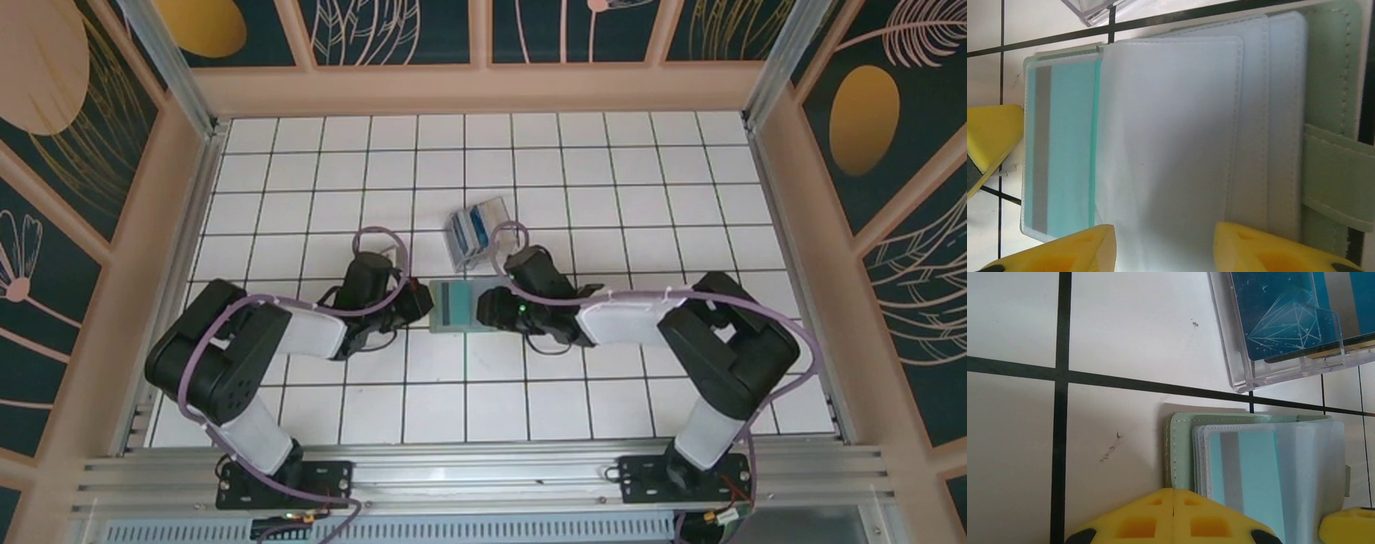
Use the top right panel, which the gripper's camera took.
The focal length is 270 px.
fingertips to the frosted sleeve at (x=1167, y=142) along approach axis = 1.9 cm.
